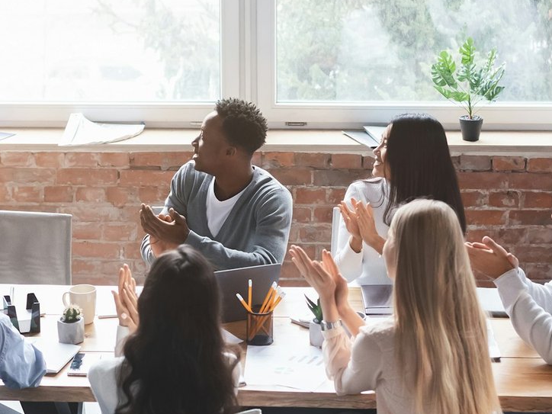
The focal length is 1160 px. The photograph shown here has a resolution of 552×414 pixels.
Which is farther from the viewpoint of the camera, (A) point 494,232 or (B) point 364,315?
(A) point 494,232

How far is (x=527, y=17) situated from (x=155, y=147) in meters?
1.79

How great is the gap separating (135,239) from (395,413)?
281cm

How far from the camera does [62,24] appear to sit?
215 inches

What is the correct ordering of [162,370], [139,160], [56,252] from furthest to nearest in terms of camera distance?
1. [139,160]
2. [56,252]
3. [162,370]

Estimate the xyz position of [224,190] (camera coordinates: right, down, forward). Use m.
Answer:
(-0.17, -0.05, 3.91)

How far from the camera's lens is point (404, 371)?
2678 millimetres

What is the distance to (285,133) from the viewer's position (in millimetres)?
5424

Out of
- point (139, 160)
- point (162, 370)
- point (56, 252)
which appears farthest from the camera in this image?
point (139, 160)

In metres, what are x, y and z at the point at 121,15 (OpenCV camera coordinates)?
(-0.72, -0.89, 5.45)

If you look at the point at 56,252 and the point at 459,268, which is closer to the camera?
the point at 459,268

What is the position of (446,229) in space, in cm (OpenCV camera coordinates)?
(39, 5, 269)

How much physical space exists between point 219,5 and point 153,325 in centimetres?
307

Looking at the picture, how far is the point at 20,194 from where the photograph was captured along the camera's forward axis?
5.33 meters

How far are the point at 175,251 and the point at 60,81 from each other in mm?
3102

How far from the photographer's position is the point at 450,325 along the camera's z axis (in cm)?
267

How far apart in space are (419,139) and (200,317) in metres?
1.30

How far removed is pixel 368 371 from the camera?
2735mm

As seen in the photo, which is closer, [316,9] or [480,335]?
[480,335]

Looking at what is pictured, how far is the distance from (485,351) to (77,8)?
10.9ft

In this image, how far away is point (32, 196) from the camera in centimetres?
533

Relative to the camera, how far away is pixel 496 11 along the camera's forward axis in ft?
17.7

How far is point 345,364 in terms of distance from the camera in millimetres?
2827
